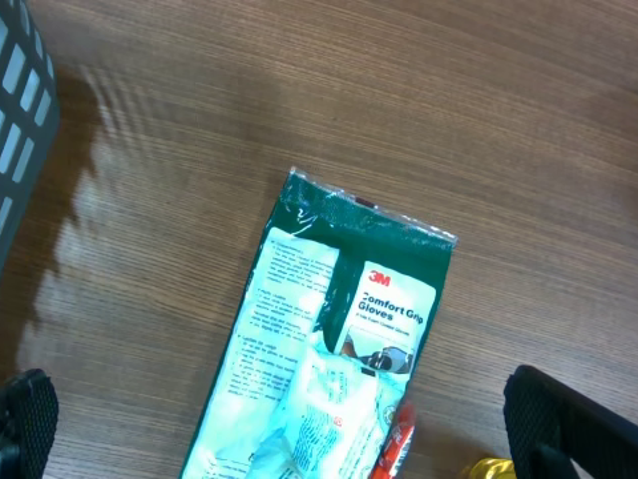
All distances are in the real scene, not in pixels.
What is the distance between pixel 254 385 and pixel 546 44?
37.0 centimetres

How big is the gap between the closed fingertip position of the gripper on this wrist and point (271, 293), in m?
0.199

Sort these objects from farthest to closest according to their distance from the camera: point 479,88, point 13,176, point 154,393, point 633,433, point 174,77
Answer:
point 479,88 > point 174,77 > point 154,393 > point 13,176 > point 633,433

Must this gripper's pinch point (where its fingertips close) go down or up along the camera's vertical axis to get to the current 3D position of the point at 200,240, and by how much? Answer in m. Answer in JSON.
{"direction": "up", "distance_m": 0.033}

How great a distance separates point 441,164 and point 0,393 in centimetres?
32.8

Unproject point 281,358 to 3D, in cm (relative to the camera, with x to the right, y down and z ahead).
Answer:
(-2.6, 7.9, 28.7)

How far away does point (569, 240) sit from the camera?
14.38 inches

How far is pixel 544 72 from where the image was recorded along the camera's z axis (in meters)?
0.381

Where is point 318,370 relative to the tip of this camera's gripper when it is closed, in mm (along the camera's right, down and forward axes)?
(8, 46, 171)

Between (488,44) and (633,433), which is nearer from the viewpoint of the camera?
(633,433)

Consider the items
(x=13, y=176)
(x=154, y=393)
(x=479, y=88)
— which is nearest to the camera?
(x=13, y=176)

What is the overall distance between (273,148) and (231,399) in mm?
180

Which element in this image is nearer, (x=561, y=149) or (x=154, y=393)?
(x=154, y=393)

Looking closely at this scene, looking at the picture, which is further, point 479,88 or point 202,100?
point 479,88

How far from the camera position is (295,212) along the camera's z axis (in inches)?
12.15

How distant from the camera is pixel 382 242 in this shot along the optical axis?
0.319 m

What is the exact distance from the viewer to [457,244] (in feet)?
1.128

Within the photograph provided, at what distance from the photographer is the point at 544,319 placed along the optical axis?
35.1 centimetres

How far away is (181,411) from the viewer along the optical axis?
28.4 centimetres

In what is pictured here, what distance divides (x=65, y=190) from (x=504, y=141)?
0.339 metres

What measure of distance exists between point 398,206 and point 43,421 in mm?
286

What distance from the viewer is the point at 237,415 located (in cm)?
27.5

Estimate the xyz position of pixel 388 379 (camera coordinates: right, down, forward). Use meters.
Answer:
(0.044, 0.090, 0.282)

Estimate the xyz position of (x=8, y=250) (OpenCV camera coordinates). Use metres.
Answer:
(-0.209, 0.008, 0.272)

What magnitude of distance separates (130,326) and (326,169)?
18.0 centimetres

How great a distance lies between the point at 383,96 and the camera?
34.6 cm

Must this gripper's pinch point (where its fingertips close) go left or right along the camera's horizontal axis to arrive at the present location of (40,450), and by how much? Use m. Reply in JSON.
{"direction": "left", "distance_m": 0.047}
